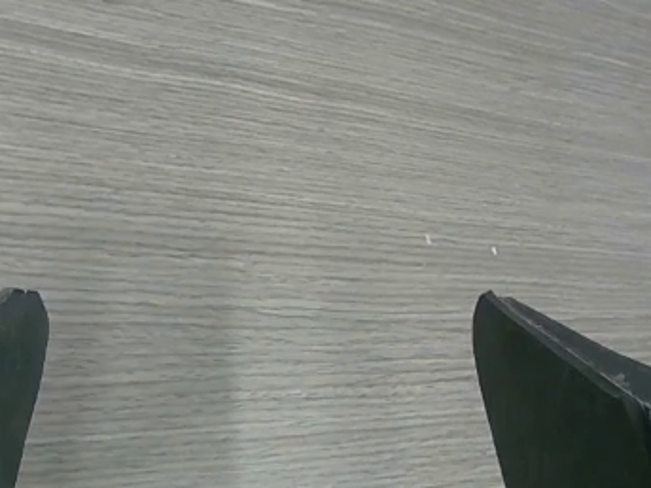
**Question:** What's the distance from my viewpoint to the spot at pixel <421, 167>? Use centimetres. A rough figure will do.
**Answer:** 30 cm.

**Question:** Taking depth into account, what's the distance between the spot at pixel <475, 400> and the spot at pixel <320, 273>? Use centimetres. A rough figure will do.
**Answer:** 8 cm.

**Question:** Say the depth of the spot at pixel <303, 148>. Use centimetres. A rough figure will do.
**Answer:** 27 cm.

